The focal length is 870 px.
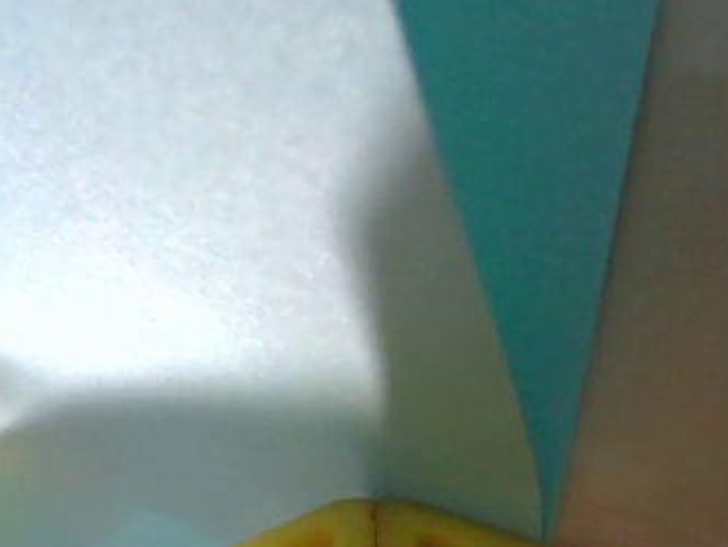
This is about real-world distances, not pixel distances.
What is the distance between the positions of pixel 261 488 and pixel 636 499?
47mm

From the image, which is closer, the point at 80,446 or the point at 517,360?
the point at 517,360

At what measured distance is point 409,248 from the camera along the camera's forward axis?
0.080 m

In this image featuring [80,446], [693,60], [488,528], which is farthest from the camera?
[80,446]

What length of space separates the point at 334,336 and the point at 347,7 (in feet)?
0.108

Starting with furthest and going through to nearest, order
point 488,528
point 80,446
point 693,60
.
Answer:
point 80,446
point 488,528
point 693,60

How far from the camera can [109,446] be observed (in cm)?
12.4

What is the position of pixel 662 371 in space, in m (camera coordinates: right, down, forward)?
(0.024, 0.008, 0.070)

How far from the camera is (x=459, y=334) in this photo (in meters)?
0.080

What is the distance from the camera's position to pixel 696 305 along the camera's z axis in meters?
0.067

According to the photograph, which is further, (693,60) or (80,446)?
(80,446)

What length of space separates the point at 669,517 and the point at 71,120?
79 mm

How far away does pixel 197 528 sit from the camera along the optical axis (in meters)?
0.117

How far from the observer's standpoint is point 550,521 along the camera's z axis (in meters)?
0.082

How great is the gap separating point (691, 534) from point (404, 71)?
46 mm

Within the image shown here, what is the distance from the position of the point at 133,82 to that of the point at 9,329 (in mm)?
53

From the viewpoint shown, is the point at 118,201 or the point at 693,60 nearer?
the point at 693,60

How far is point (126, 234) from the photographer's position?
4.12 inches

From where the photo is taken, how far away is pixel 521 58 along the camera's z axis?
68 millimetres

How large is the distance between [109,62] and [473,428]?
2.22 inches

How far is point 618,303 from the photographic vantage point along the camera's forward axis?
0.070m

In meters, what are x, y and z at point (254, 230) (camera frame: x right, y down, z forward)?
(-0.011, -0.005, 0.091)

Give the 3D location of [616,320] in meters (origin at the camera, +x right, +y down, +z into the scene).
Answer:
(0.021, 0.004, 0.071)
